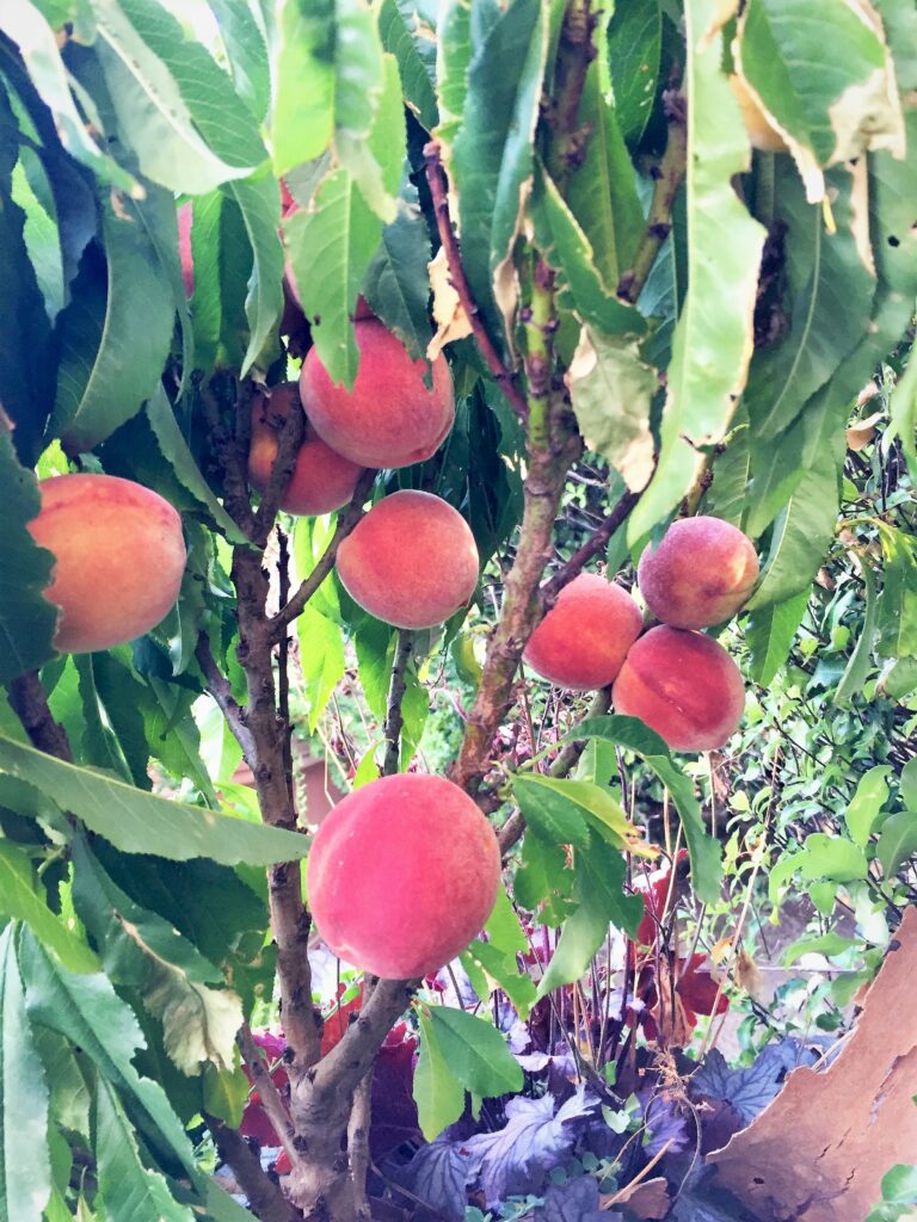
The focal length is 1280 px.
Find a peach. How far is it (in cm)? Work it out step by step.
Pixel: (402, 874)
Edges: (363, 969), (444, 778)
Size in the image = √((444 - 363)² + (969 - 778)²) = 207 px
Actual size ≈ 8.8 cm
Depth = focal length × actual size / size in the image = 1280 × 8.8 / 207 = 54.4 cm
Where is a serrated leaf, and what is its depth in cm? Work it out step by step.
Pixel: (117, 338)
Edges: (86, 448), (135, 205)
Size in the image = √((135 - 86)² + (448 - 205)²) = 248 px
Actual size ≈ 9.8 cm
Depth = focal length × actual size / size in the image = 1280 × 9.8 / 248 = 50.6 cm
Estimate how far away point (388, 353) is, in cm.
57.1
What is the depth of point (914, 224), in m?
0.450
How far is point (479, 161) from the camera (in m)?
0.454
